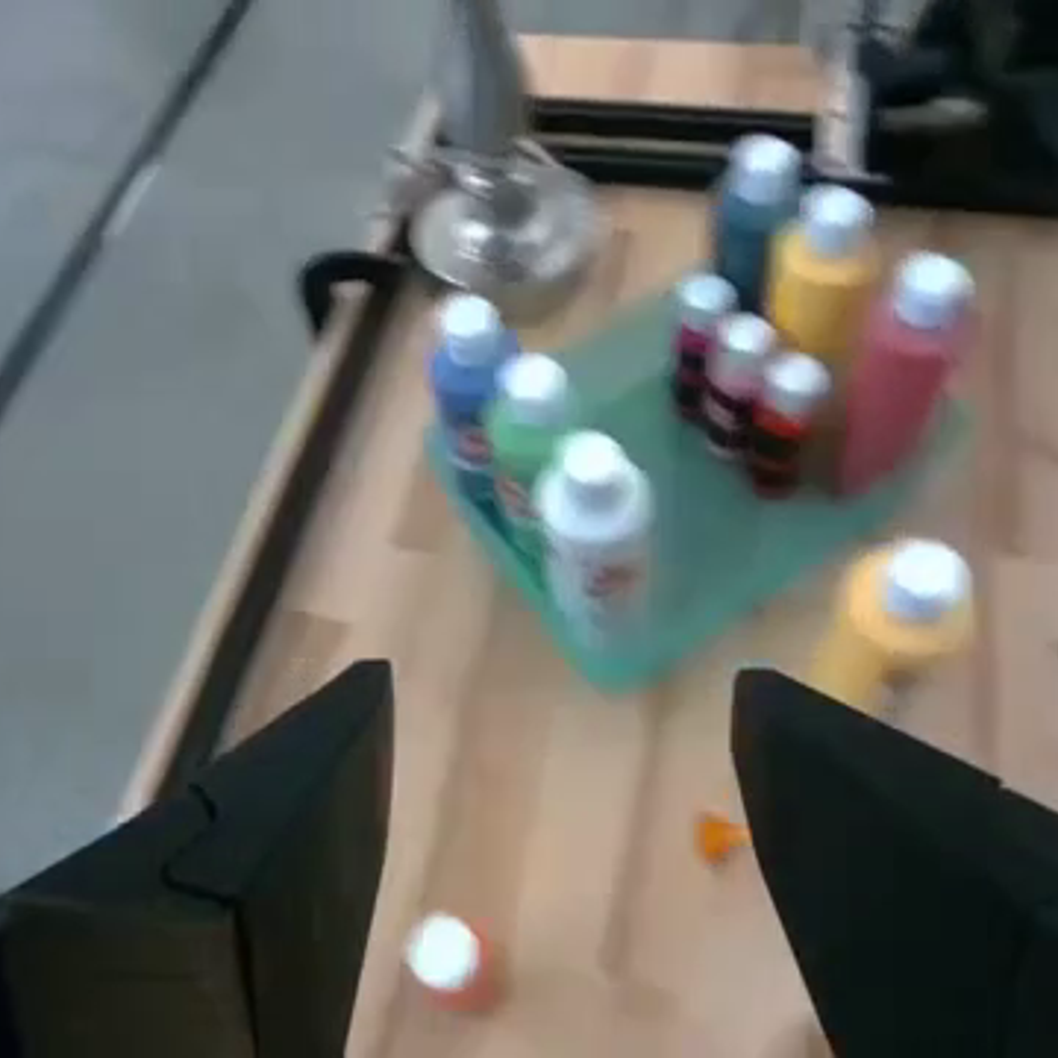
1. Seen from the camera, does reaching the blue bottle @ (x=753, y=210) from its left put the hand between the white bottle cap @ (x=442, y=944) and the blue bottle @ (x=753, y=210)?
(1) no (2) yes
(2)
2. Would a robot that believes the white bottle cap @ (x=442, y=944) is further left than the blue bottle @ (x=753, y=210) in this view be mistaken?
(1) no (2) yes
(1)
